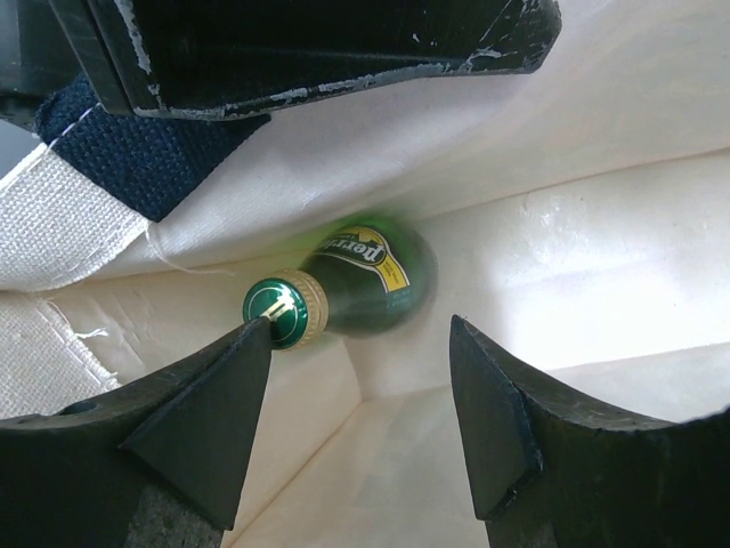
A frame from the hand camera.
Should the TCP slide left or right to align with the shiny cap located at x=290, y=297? Left, I think.
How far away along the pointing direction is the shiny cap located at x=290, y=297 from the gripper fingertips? About 0.009 metres along the axis.
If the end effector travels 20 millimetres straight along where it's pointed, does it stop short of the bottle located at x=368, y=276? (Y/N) Y
